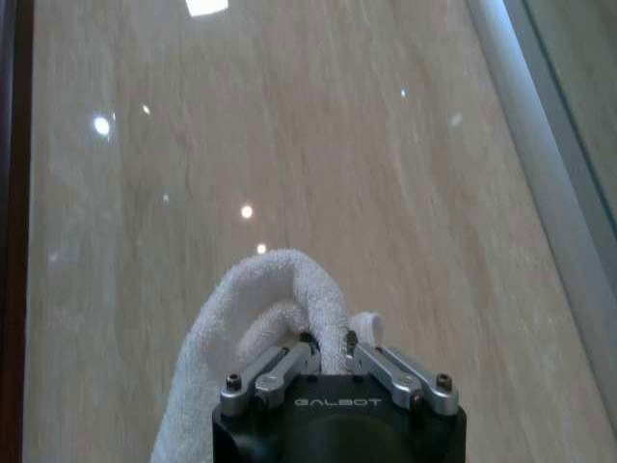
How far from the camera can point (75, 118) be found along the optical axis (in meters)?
0.333

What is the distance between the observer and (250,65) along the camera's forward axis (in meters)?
0.358

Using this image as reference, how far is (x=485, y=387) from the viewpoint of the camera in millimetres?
283

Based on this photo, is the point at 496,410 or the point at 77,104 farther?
the point at 77,104

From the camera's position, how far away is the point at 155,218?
31.0cm

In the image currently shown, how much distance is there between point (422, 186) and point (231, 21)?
0.264m

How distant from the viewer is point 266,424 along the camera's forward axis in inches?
4.70

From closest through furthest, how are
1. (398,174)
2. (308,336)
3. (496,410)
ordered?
(308,336) < (496,410) < (398,174)

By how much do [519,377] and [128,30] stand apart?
49.6 centimetres

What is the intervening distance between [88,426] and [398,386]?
272 millimetres

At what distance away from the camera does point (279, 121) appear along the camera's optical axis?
0.341 m

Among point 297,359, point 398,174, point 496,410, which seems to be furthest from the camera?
point 398,174

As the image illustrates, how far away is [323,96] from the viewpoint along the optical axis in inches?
13.81

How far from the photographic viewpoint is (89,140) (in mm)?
328

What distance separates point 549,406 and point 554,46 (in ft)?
0.880

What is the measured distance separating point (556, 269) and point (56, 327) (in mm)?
479

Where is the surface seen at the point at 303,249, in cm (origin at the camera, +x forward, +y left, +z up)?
(30.7, 0.7, -1.0)

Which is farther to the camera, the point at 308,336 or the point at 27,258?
the point at 27,258

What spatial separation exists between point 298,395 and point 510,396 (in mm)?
244

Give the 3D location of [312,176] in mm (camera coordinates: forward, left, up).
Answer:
(327, -2, 47)

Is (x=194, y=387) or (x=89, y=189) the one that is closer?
(x=194, y=387)

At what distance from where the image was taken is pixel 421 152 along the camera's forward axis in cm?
33.9

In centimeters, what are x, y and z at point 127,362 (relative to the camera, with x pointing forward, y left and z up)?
(27.7, 16.2, -8.4)
